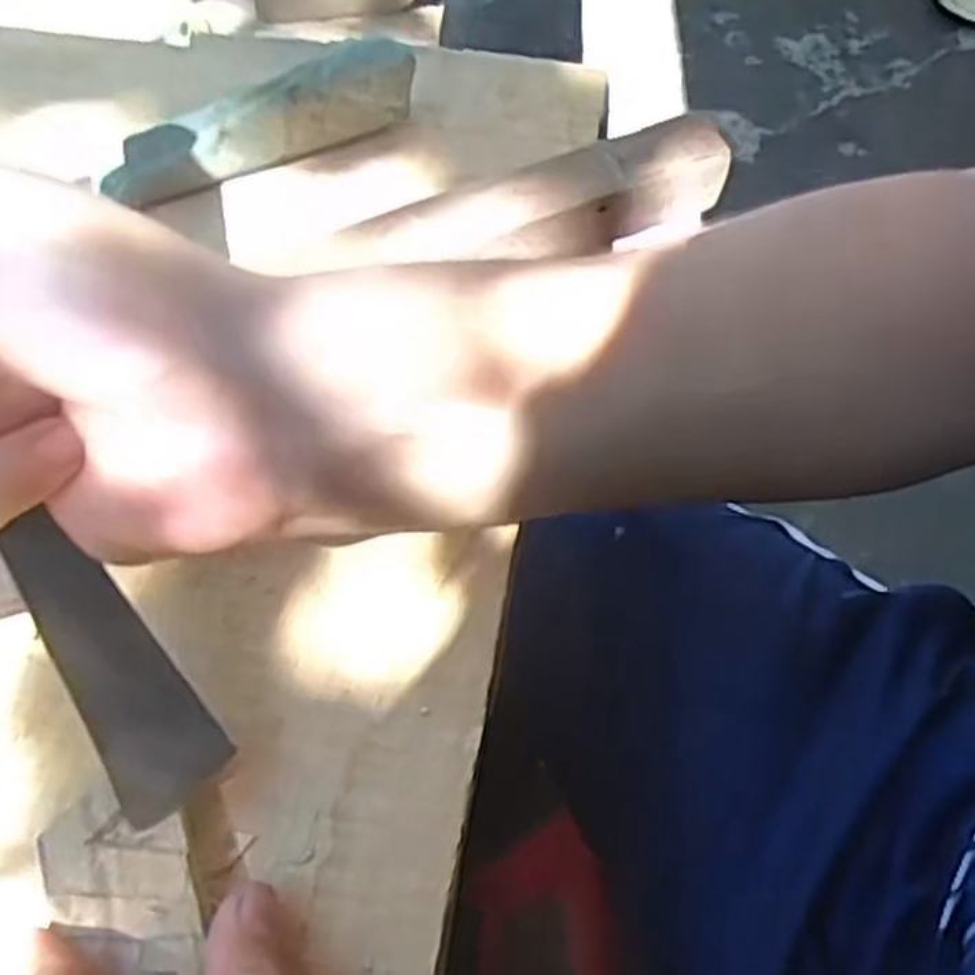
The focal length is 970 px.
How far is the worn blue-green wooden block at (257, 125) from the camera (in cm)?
33.7
